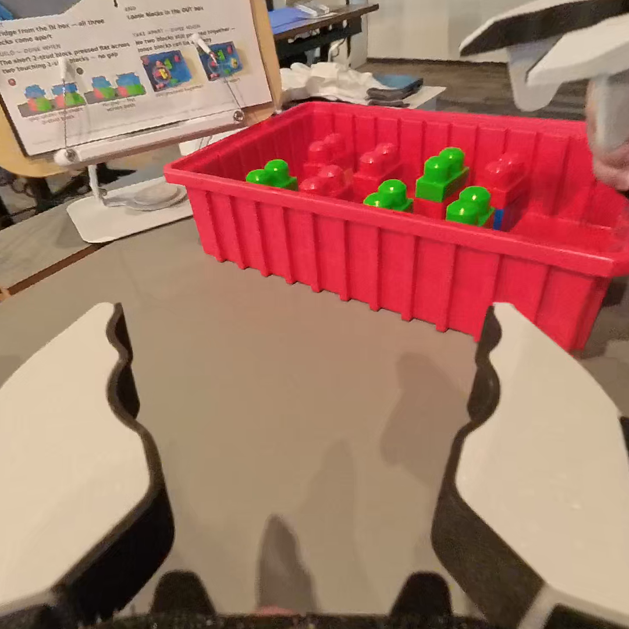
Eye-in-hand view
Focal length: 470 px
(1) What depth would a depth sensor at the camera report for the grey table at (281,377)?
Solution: 36.7 centimetres
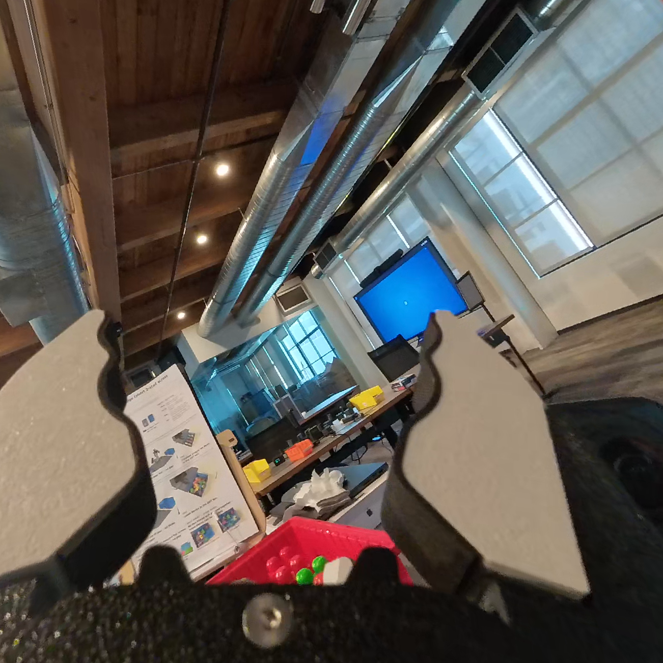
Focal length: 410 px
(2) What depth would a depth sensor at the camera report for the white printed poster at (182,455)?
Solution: 92.2 centimetres
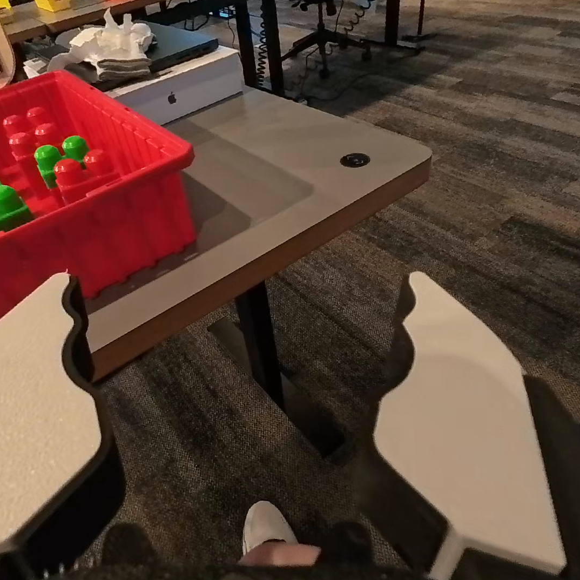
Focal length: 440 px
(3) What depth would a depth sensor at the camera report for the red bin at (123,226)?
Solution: 38.0 centimetres
